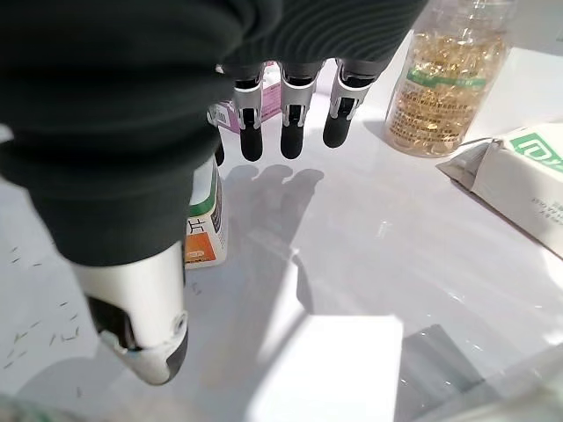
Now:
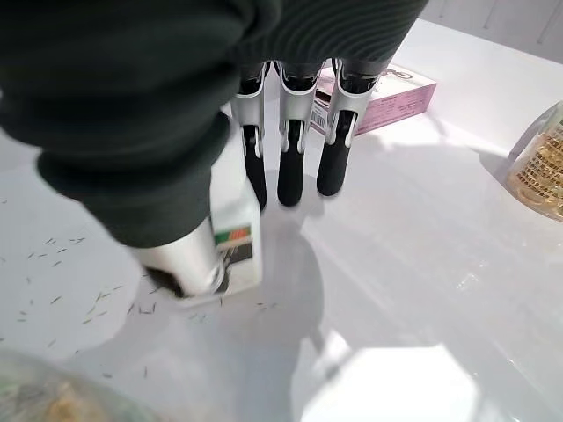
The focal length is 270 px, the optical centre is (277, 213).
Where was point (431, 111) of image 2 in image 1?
[319, 90]
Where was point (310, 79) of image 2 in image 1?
on the gripper
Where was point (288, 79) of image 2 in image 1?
on the gripper
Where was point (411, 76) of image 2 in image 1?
hidden
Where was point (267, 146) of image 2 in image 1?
hidden
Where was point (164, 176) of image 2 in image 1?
on the gripper
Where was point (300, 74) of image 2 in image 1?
on the gripper
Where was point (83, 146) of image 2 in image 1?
on the gripper
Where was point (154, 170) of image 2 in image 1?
on the gripper
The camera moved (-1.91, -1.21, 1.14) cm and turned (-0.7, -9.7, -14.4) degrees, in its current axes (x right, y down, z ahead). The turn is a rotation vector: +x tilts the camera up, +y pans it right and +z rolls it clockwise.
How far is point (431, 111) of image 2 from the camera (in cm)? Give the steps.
Same point in image 1: (319, 90)
Lens distortion: small
Without the rotation = (319, 90) rotated by (0.7, 9.7, 14.4) degrees = (400, 101)
Parallax in x = 400 - 431 = -31 px
Pixels from centre = 400 - 277 = 123 px
Depth = (focal length * move right - pixels from centre * move ahead) / parallax = (270 * (-1.91) - 123 * 1.14) / (-31) = (-515.7 - 140.22) / (-31) = -655.92 / (-31) = 21.2 cm
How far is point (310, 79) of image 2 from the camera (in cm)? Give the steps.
Same point in image 1: it moves with the camera, so can't triangulate
Estimated depth: about 9.5 cm
